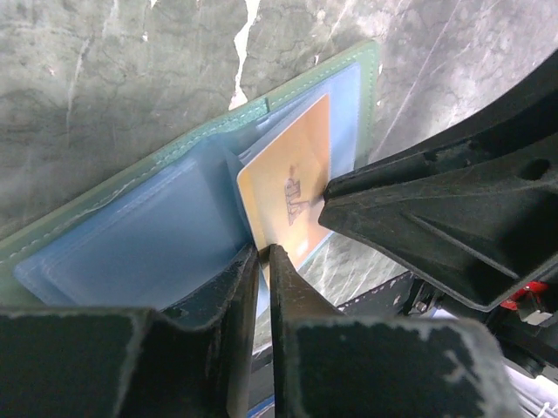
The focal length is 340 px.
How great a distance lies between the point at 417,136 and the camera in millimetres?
226

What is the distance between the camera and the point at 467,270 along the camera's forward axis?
0.479ft

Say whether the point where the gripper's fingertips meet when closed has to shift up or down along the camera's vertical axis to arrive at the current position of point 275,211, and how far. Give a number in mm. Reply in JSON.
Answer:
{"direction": "up", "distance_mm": 19}

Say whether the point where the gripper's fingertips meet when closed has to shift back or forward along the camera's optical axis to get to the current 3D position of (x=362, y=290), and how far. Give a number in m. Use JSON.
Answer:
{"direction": "forward", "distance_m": 0.129}

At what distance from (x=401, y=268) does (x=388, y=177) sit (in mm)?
195

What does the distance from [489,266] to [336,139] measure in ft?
0.28

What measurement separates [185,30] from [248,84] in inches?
1.12

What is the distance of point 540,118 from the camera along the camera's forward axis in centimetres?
12.5

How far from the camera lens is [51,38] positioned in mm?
79

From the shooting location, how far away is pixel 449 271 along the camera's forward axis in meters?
0.15

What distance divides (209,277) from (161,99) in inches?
2.75

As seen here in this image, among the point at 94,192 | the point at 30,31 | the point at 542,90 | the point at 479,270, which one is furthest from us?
the point at 479,270

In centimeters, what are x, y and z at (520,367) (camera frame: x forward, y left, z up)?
(33.8, -24.3, -15.7)

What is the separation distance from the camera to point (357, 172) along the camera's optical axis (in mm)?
157

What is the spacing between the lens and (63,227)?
99 mm

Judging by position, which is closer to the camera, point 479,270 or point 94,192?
point 94,192

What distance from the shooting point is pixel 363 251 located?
0.25 m

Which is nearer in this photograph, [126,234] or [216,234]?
[126,234]

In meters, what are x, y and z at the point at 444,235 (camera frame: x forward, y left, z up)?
(0.134, -0.066, -0.010)

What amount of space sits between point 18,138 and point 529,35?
366 mm

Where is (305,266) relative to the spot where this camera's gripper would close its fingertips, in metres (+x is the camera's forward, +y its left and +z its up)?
(0.052, -0.015, -0.014)

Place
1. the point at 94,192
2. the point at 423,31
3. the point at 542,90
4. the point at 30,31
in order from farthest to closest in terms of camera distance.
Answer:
the point at 423,31 > the point at 542,90 > the point at 94,192 > the point at 30,31

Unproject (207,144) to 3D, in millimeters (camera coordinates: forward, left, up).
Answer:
(117, 24, 23)

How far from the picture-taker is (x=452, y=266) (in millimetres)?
148

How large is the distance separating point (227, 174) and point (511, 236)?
11.1cm

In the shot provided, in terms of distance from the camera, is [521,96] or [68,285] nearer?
[68,285]

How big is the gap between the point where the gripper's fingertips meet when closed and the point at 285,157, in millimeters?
43
